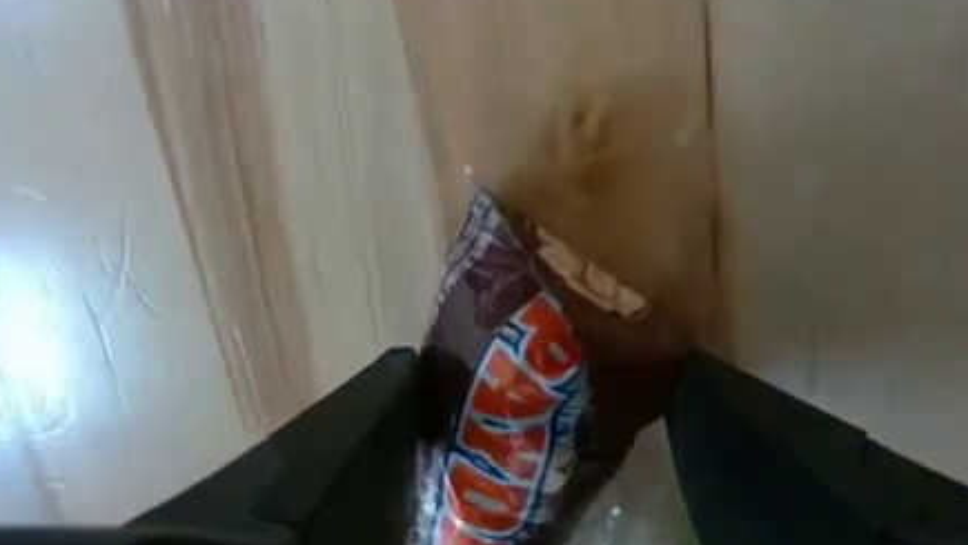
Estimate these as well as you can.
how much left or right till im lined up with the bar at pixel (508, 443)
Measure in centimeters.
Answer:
0.6 to the left
